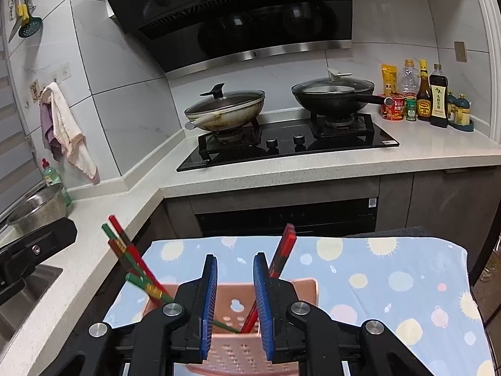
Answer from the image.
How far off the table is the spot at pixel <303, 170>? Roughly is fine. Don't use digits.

Five centimetres

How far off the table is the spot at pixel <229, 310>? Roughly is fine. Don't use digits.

Nine centimetres

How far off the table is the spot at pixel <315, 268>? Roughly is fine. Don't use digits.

Zero centimetres

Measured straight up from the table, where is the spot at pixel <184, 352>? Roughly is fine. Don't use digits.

Twenty-eight centimetres

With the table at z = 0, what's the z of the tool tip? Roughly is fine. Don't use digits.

Twenty-five centimetres

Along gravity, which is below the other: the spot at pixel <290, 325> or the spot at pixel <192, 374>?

The spot at pixel <192, 374>

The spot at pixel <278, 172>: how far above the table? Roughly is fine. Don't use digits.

Five centimetres

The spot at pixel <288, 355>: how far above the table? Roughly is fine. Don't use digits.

Twenty-seven centimetres

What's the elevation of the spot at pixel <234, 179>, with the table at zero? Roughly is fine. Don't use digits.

Four centimetres

